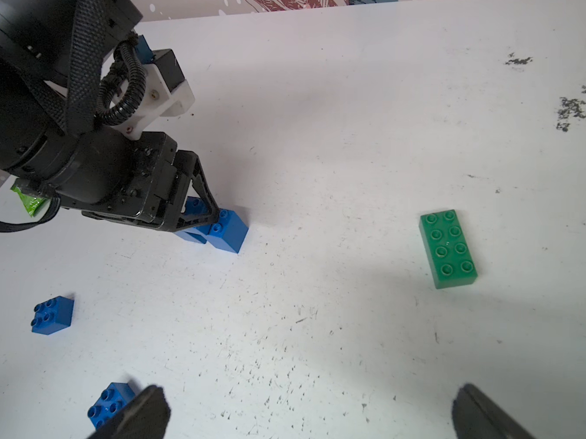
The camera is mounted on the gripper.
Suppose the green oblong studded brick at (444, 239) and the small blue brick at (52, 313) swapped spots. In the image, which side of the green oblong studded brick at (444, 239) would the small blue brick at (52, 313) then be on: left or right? right
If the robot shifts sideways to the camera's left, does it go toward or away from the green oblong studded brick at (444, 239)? away from
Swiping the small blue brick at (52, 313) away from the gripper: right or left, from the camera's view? left
